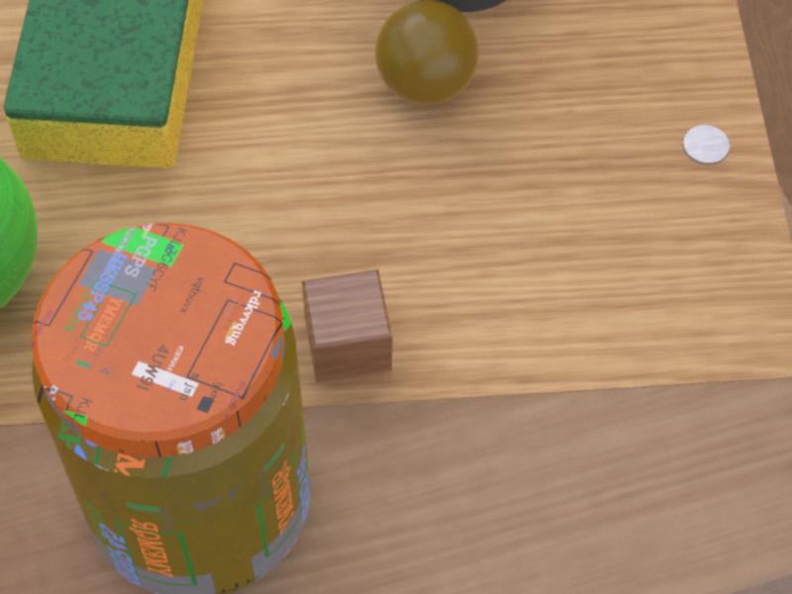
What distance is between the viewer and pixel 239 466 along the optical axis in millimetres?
488

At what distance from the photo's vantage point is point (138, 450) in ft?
1.537

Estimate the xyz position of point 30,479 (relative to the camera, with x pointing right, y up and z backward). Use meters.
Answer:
(-0.134, -0.067, -0.596)

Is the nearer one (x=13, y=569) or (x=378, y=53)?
(x=13, y=569)

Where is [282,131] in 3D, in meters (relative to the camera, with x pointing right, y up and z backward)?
(-0.047, 0.069, -0.675)

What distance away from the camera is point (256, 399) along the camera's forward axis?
47.4 cm

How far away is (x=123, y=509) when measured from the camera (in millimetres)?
503

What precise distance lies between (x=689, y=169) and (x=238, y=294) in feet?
0.827

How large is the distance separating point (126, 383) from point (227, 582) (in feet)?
0.381

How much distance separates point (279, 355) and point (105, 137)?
0.664 ft

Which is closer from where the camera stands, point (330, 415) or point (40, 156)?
point (330, 415)

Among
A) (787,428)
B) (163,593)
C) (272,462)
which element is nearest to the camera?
(272,462)

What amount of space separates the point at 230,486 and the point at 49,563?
0.117 meters

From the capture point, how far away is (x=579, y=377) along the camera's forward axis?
617 millimetres

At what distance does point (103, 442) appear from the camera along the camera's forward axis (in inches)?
18.46

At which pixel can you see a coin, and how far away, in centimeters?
(706, 145), 67.0 centimeters

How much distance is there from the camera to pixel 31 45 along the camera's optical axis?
0.653 m

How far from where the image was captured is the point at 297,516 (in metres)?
0.564

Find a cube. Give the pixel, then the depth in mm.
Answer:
(347, 326), 594 mm
